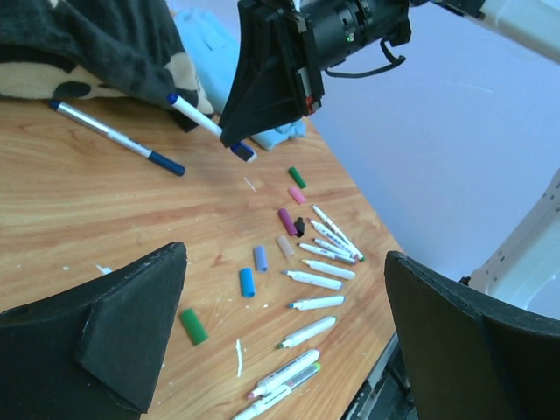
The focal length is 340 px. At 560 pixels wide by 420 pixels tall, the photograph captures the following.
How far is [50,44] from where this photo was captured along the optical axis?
250 millimetres

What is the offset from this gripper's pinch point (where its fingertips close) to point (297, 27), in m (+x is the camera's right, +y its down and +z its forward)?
(0.010, -0.160, 0.109)

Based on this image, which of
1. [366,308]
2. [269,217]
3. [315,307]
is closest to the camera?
[315,307]

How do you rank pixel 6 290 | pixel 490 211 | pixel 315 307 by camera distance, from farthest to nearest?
pixel 490 211, pixel 315 307, pixel 6 290

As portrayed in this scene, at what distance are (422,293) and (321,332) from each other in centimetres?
32.5

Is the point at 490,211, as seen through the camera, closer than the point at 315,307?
No

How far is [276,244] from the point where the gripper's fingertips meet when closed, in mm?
302

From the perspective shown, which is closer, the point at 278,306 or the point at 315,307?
the point at 278,306

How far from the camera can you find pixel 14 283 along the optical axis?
0.734ft

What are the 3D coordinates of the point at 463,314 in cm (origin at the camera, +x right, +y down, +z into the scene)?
(4.3, 2.5, 8.2)

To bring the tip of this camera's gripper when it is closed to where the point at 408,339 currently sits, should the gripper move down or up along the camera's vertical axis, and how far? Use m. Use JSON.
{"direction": "down", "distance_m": 0.026}

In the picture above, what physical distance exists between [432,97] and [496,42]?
0.488 feet

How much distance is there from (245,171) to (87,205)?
24.3 centimetres

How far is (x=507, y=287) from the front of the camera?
16.21 inches

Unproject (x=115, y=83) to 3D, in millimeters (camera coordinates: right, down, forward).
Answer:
(-151, -115, 301)

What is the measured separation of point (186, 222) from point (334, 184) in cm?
41.1

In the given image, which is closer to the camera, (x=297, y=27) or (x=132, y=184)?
(x=297, y=27)

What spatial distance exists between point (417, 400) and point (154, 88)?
1.108 ft

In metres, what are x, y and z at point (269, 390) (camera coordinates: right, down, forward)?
(-0.015, 0.158, 0.302)

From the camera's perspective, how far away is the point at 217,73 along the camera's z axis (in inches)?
21.93

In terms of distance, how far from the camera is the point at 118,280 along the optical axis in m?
0.100

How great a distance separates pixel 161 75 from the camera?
34.1cm

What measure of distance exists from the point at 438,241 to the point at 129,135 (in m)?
0.682

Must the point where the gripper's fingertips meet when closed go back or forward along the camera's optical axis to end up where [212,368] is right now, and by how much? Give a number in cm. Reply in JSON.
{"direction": "forward", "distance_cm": 13.6}

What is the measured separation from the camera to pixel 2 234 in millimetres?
236

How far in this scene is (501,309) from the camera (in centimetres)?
8.4

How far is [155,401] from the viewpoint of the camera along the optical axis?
0.791 ft
